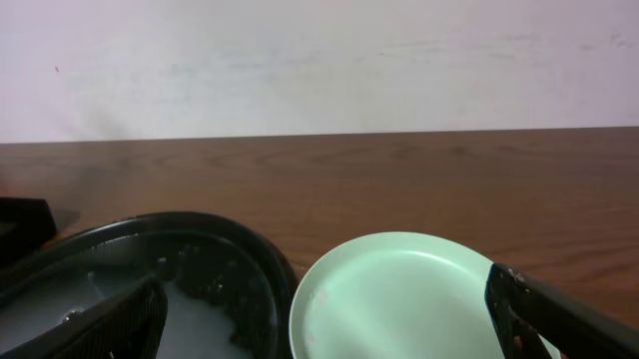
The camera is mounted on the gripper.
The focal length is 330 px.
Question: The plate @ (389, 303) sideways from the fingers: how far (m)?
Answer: 0.062 m to the right, more or less.

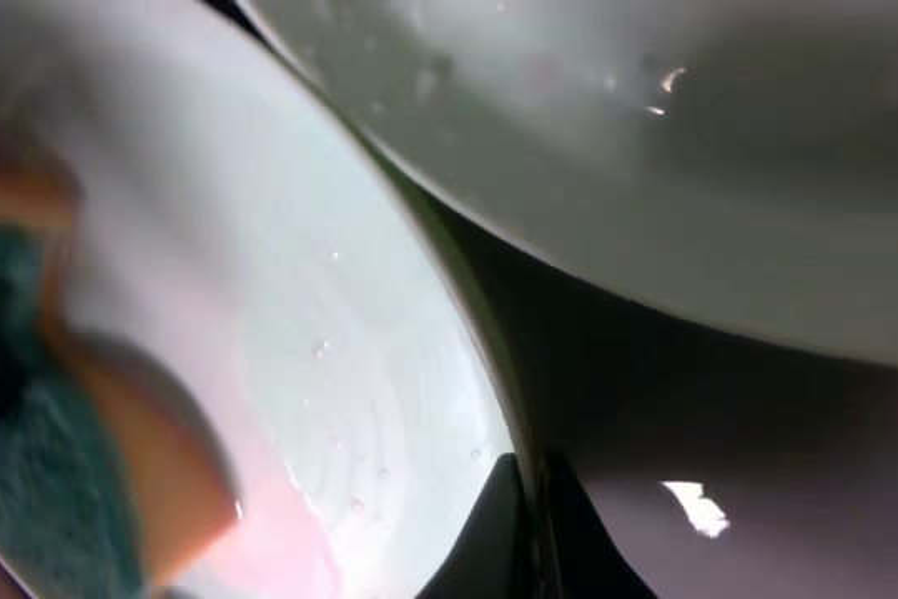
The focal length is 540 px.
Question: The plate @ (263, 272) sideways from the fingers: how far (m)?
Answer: 0.052 m to the left, more or less.

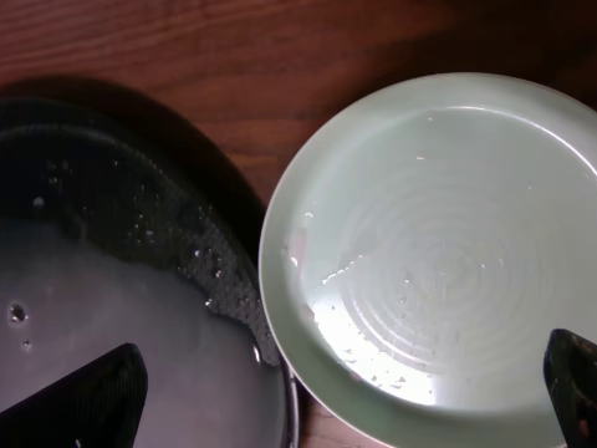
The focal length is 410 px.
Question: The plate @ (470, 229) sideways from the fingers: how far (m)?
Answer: 0.068 m to the right, more or less.

